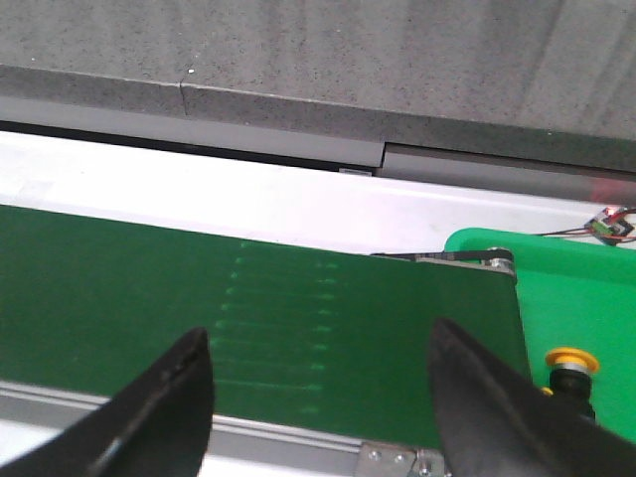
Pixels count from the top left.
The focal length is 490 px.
The spot at pixel (576, 300) has a depth from the camera of 46.1 cm.
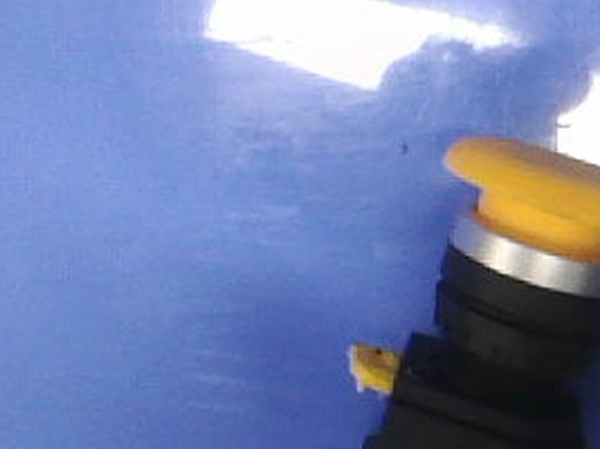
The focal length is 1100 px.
The spot at pixel (304, 389) has a depth from the camera of 21.2 cm.
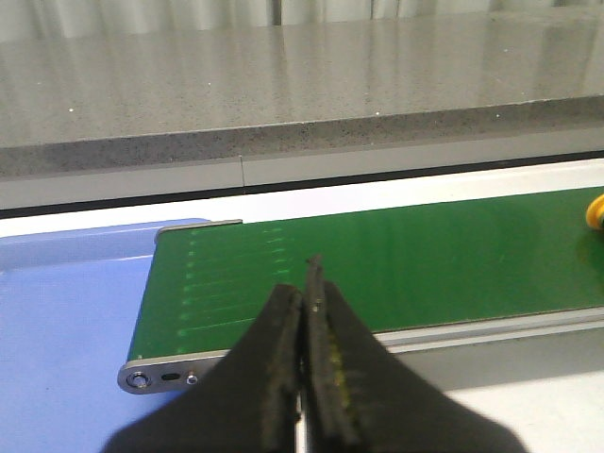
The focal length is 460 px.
The spot at pixel (390, 176) has a depth from the camera of 63.6 cm.
